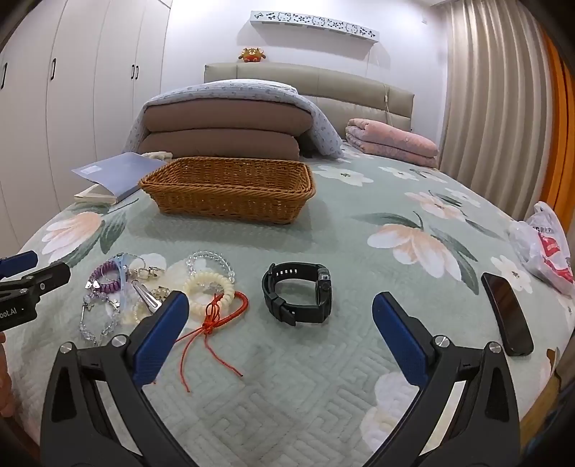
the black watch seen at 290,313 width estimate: 60 mm
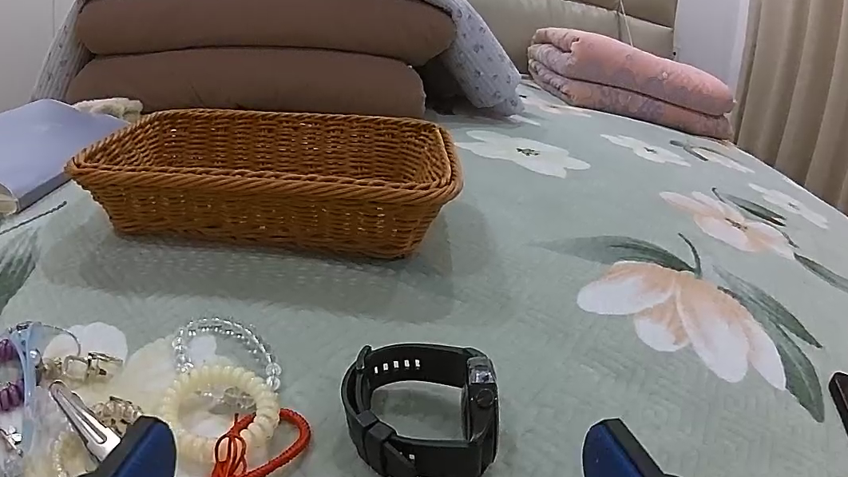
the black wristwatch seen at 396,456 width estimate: 60 mm
